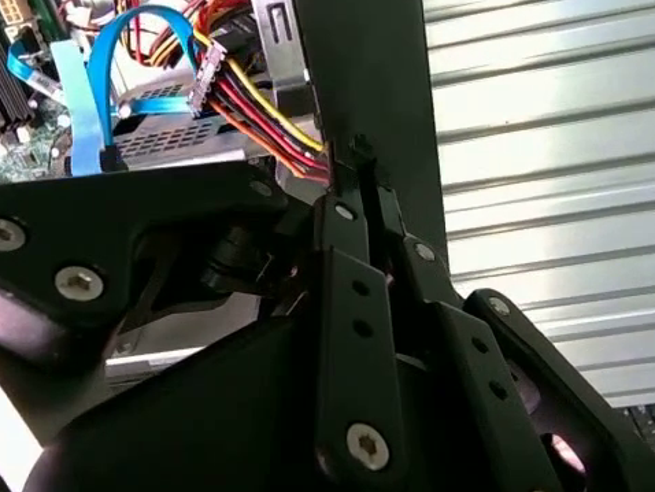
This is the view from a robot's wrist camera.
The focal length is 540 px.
(1) Which has the larger distance to the camera, the surface at [215, 252] or the surface at [17, 446]?
Solution: surface at [215, 252]
(2) For the log: distance between the surface at [215, 252] and the surface at [17, 446]? I need it in cm.
Solution: 5.3
(3) From this vantage point, how far off is the surface at [0, 325]? I need it in cm.
Solution: 6.9
(4) Range to the surface at [599, 122]? I need it in cm.
Solution: 35.8
(5) Report the depth value at the surface at [78, 406]. I need it in cm.
Solution: 7.3
